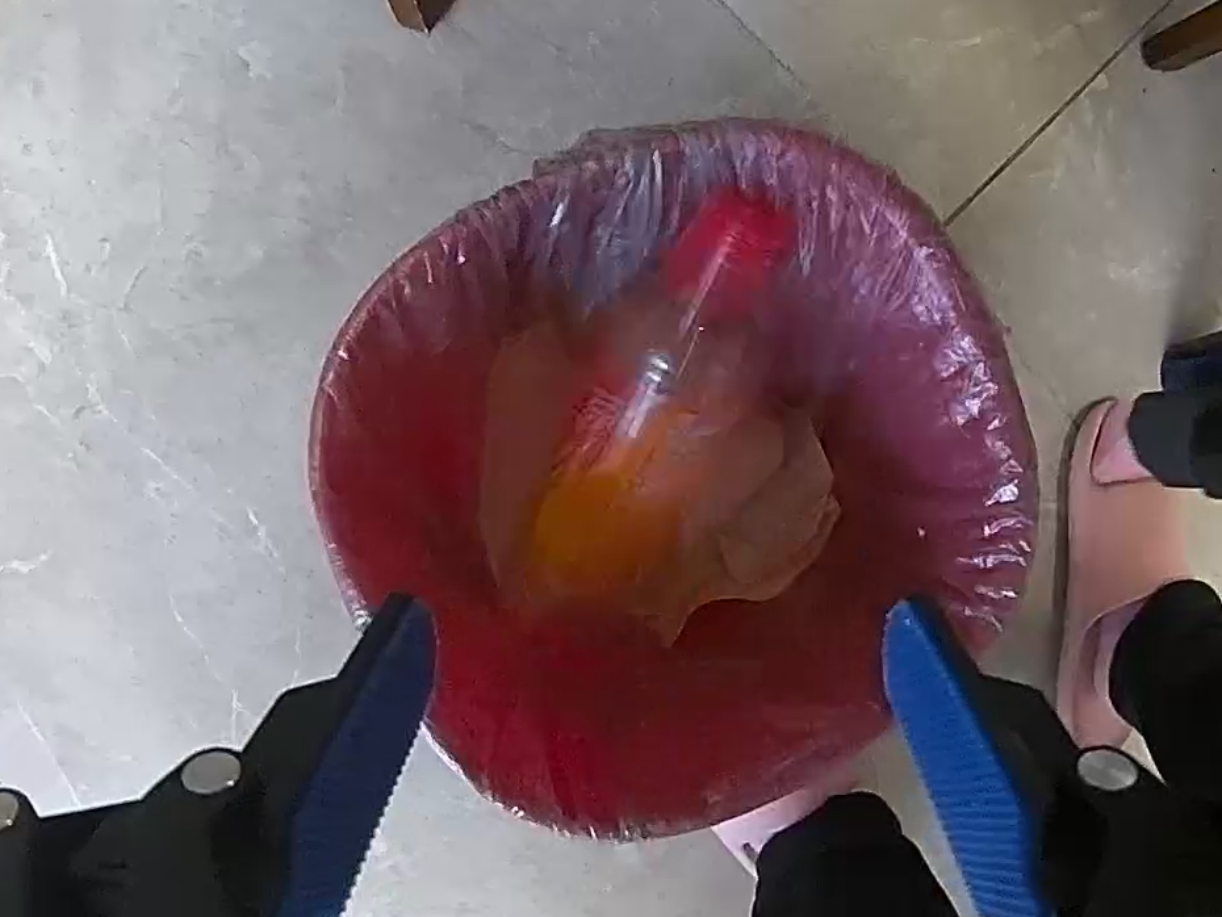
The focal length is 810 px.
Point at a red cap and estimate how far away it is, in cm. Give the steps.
Position in the image: (733, 239)
Endpoints: (688, 224), (768, 277)
Size in pixels = √((768 - 688)² + (277 - 224)²) = 96 px
Physical size ≈ 3.4 cm
Distance from the camera = focal length · physical size / size in pixels = 810 · 3.4 / 96 = 28.7 cm
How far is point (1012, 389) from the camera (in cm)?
25.6
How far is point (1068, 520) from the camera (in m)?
0.51
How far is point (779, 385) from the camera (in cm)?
34.0
